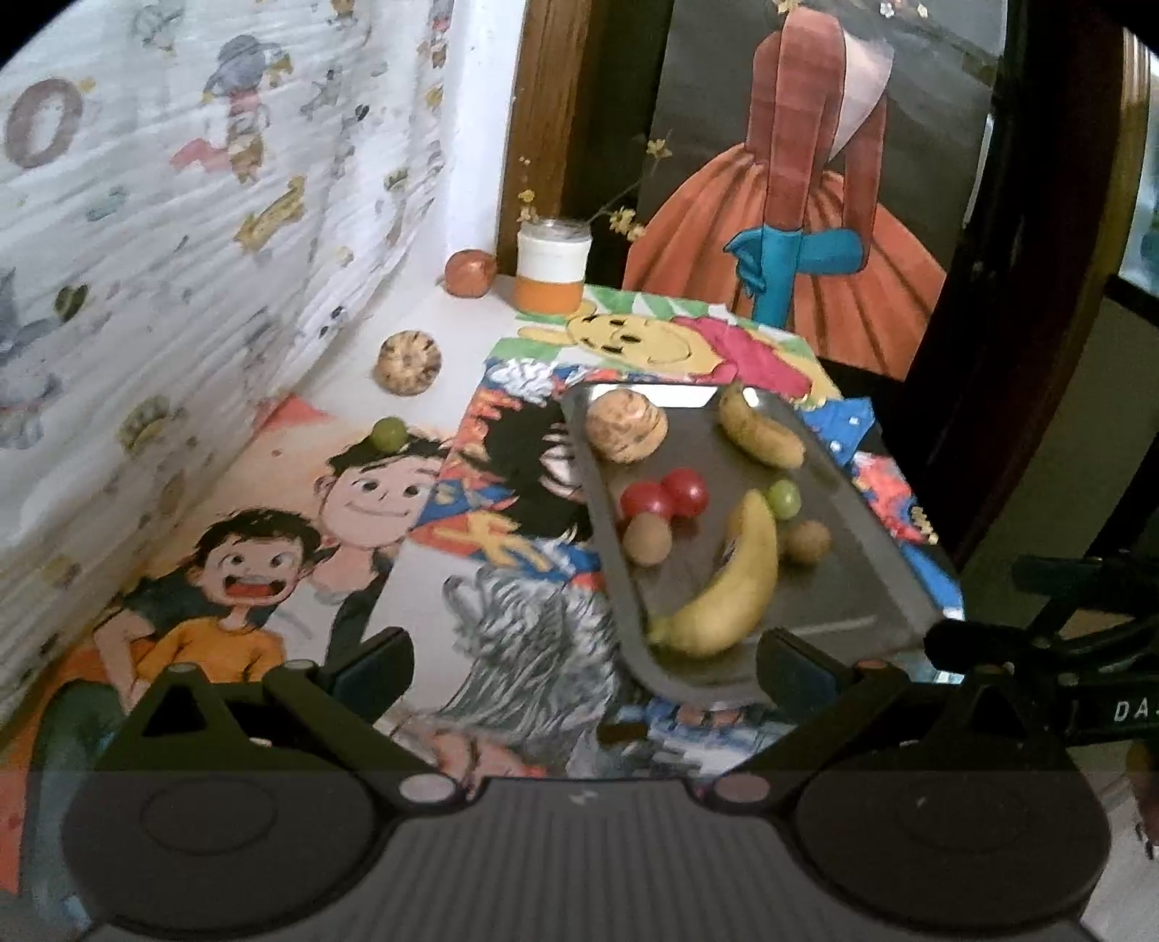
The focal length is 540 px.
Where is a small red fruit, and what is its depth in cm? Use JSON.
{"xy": [686, 485], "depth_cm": 33.0}
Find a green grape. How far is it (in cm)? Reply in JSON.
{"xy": [782, 498], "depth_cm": 34.2}
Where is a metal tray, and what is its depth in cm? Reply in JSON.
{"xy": [859, 603], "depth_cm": 29.5}
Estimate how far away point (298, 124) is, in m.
0.226
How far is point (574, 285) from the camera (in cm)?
58.5
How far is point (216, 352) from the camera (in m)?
0.232
